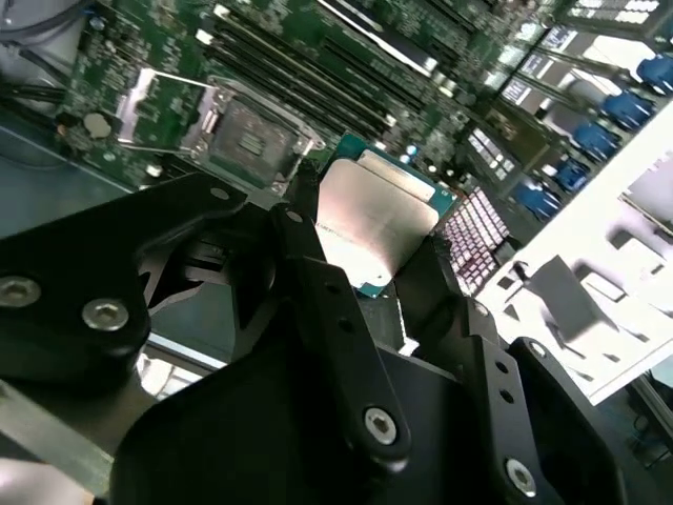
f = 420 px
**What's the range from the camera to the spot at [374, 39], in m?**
0.240 m

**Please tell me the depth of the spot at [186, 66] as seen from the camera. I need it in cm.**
31.2 cm

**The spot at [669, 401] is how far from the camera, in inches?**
67.0 in

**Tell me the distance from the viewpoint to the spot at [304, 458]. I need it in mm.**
62 mm

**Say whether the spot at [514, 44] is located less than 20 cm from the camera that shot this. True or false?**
false

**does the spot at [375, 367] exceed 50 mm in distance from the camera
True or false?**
true

